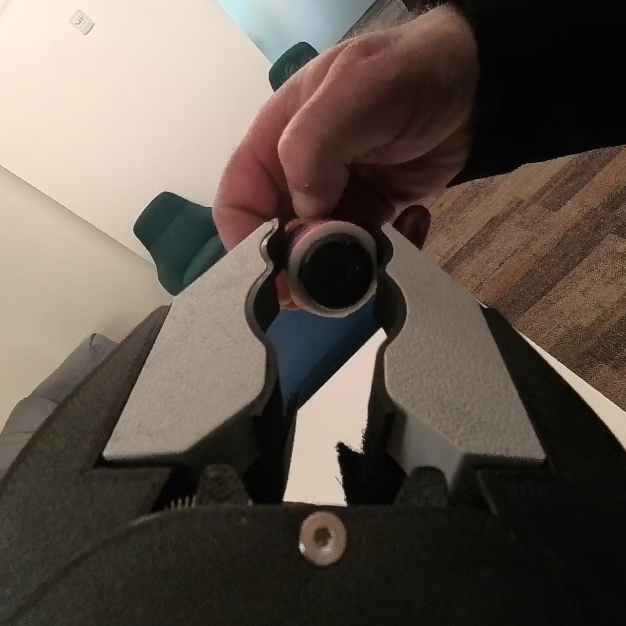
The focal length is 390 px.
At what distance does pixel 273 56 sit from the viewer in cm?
317.3

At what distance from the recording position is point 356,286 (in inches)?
4.86

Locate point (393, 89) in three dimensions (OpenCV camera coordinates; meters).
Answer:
(0.031, -0.084, 0.137)

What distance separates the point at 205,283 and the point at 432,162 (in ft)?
0.431

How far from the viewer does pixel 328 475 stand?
2.652 ft

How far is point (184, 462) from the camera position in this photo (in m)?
0.066

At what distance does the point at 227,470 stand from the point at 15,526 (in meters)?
0.029

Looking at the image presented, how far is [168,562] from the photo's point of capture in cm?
5.2

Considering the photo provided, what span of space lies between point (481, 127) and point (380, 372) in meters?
0.154

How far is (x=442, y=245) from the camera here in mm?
1952

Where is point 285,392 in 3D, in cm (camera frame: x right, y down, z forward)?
(-6.6, 19.9, 105.5)

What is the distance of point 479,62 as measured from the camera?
0.517 ft

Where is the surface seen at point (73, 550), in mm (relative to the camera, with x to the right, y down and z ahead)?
(-31, 30, 57)

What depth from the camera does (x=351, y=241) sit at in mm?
119

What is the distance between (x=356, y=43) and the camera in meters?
0.141

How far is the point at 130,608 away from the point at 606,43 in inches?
9.48
